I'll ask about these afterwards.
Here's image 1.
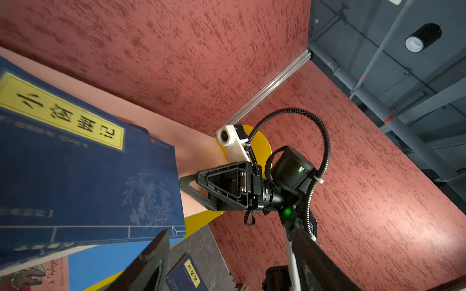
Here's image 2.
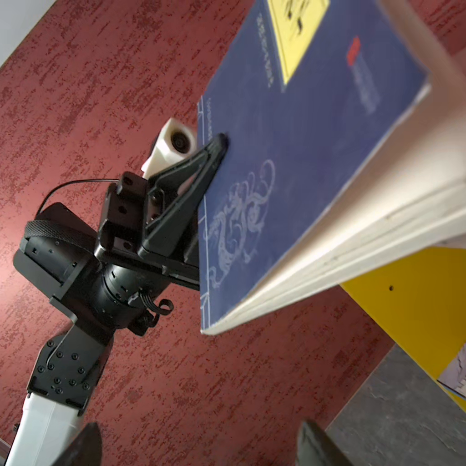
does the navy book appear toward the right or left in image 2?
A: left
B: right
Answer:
B
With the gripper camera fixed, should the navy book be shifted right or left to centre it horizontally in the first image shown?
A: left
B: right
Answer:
B
